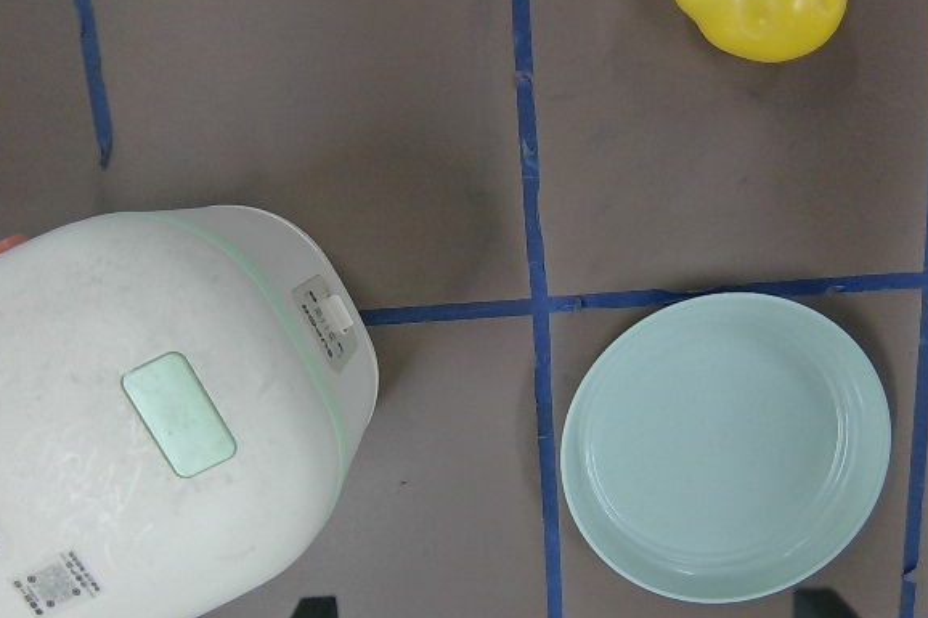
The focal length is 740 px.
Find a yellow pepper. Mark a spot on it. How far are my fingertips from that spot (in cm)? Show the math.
Where the fingertips would meet: pixel (562, 612), depth ≈ 16.0 cm
Yellow pepper: pixel (760, 4), depth ≈ 37.7 cm
Ahead = object depth - fingertip depth = 37.7 - 16.0 = 21.7 cm
Right of the fingertips ≈ 11.5 cm
Down from the fingertips ≈ -22.8 cm
Total distance = √(ahead² + right² + down²) = √(21.7² + 11.5² + (-22.8)²) = 33.5 cm
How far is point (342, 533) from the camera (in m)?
0.491
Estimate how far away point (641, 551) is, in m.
0.485
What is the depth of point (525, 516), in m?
0.490
